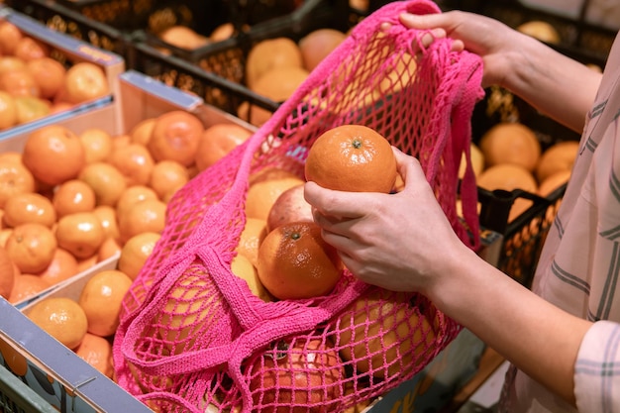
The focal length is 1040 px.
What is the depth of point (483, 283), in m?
0.848
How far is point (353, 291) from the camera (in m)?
0.928
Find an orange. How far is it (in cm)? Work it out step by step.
Position in the image: (385, 334)
Edges: (334, 330), (436, 337)
Apparent span = √((436 - 334)² + (337 - 330)²) = 102 px
True span ≈ 9.1 cm
Depth = focal length × true span / apparent span = 1040 × 9.1 / 102 = 92.8 cm
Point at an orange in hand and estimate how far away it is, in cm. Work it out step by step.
Position in the image: (352, 160)
Edges: (308, 154), (395, 165)
Apparent span = √((395 - 308)² + (165 - 154)²) = 88 px
True span ≈ 7.7 cm
Depth = focal length × true span / apparent span = 1040 × 7.7 / 88 = 91.0 cm
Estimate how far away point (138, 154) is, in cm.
134.0
